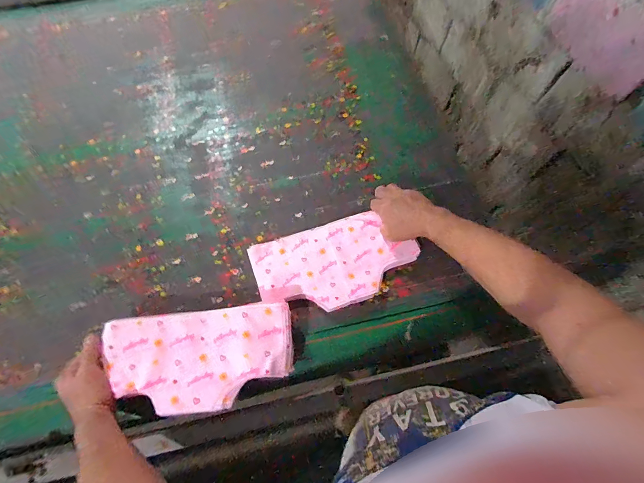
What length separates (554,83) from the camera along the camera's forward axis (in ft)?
3.68

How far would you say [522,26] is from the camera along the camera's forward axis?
1.20 metres

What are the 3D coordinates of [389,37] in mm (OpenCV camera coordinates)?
(181, -547, 840)

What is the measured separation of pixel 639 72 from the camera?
2.927 ft

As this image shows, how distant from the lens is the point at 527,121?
4.186 feet

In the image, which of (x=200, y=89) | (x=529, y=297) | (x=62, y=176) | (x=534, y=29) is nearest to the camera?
(x=529, y=297)

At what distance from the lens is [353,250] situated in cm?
64.7

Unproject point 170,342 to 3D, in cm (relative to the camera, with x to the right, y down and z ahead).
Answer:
(-25.7, 17.1, 53.3)

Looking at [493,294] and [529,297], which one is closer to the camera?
[529,297]

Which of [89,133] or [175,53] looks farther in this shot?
[175,53]

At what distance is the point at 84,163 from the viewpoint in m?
0.75

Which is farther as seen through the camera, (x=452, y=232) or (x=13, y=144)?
(x=13, y=144)

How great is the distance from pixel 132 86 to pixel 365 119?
62.3cm

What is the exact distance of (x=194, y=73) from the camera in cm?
85.2

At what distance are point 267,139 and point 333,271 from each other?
1.241 ft

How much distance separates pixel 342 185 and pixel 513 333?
44.3cm

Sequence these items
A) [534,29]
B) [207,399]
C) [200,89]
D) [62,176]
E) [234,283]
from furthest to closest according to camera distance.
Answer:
[534,29], [200,89], [62,176], [234,283], [207,399]

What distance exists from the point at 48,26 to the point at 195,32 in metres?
0.46

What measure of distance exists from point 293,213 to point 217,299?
24.2 centimetres

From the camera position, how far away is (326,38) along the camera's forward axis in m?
0.89

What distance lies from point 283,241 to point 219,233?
0.491 ft

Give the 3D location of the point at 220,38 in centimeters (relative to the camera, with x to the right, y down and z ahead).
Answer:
(-28.9, -58.1, 89.5)

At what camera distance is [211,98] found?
2.710ft
